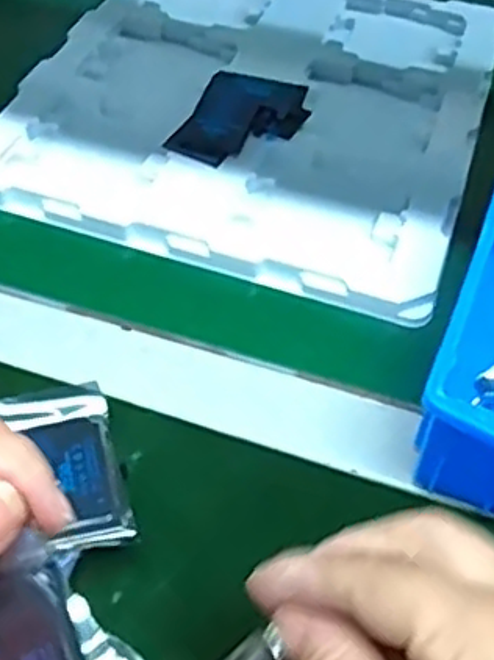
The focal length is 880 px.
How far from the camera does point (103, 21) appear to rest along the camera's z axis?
611 millimetres

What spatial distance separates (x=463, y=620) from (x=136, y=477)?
196mm

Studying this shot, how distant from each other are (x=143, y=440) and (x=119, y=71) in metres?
0.30

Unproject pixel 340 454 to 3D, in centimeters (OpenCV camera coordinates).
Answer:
(4.1, 5.5, 39.6)

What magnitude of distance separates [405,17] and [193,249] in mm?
304

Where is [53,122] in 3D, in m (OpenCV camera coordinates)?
(-0.120, -0.129, 0.536)

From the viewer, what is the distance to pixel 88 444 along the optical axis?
1.218ft

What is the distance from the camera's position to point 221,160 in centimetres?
50.5

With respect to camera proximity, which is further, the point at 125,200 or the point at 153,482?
the point at 125,200

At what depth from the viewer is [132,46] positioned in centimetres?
60.4

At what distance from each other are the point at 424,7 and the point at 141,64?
22.5 centimetres

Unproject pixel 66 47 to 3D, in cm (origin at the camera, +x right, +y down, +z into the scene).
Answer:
(-12.2, -19.2, 58.1)

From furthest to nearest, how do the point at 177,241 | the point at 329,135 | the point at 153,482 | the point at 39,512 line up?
the point at 329,135, the point at 177,241, the point at 153,482, the point at 39,512

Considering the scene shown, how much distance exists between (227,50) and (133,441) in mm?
323

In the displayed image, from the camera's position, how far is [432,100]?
0.58 metres

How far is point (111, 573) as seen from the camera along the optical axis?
1.131ft

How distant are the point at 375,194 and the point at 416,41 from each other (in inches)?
7.30

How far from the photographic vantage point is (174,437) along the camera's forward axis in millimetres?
397

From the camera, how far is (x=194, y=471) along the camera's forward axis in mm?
385

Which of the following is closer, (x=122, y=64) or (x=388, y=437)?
(x=388, y=437)

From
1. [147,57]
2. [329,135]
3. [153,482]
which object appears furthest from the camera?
[147,57]

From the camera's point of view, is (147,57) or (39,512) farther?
(147,57)

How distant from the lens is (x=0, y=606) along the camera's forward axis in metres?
0.20
